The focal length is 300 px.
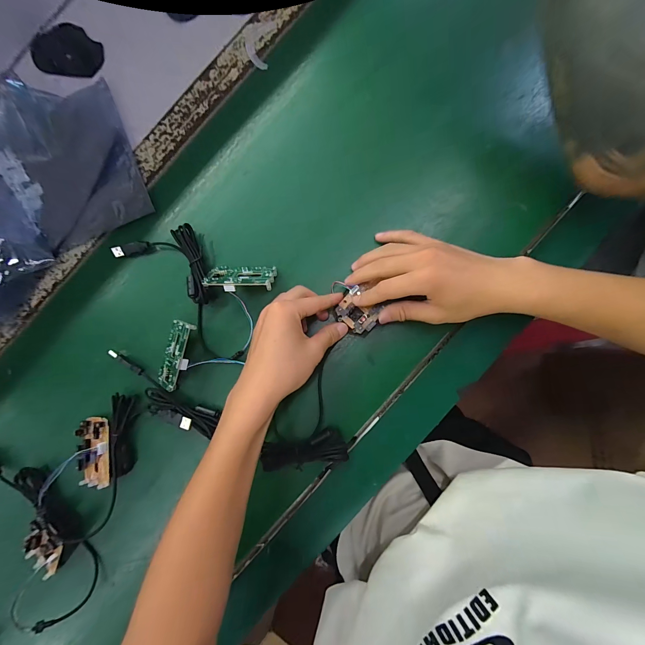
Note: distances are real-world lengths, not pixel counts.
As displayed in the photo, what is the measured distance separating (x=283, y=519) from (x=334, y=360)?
19.4 cm

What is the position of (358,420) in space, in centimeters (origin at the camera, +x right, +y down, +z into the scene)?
(4.2, 11.5, 35.3)

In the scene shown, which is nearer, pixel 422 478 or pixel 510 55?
pixel 510 55

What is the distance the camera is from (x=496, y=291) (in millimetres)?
283

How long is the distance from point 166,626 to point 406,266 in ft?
1.185

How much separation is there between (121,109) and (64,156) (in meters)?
0.102

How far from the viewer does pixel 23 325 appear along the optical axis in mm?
403

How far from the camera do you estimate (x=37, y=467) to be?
15.28 inches

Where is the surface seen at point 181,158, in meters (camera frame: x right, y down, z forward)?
(-0.185, -0.216, 0.396)

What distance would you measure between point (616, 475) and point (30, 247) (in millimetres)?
675

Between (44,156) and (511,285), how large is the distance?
61.7cm

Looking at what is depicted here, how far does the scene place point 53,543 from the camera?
342 millimetres

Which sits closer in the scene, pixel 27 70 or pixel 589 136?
pixel 589 136

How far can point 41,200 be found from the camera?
1.378ft

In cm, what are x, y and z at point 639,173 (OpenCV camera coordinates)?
(27.6, -13.0, 26.3)

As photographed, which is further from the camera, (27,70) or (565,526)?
(27,70)

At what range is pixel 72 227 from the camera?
0.403 metres

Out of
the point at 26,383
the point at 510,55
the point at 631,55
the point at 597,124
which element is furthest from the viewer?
the point at 26,383

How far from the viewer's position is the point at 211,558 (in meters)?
0.251

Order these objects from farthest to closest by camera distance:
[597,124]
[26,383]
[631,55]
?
[26,383] > [597,124] > [631,55]

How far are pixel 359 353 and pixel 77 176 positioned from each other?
17.51 inches

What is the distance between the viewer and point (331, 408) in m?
0.353

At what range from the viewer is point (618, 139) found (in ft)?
0.845
